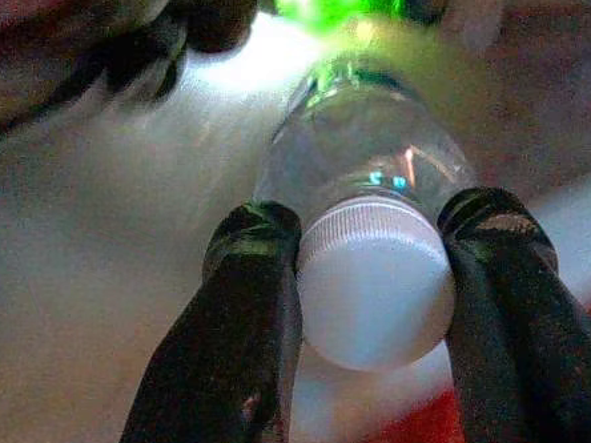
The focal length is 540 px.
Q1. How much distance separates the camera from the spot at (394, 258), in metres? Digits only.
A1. 0.085

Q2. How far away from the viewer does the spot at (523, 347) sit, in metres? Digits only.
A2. 0.063

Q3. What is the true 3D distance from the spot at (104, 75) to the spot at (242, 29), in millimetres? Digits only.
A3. 119

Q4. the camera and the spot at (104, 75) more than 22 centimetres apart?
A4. Yes

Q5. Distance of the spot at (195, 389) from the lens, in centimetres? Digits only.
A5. 6.2

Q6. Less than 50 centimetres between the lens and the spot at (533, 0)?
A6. Yes

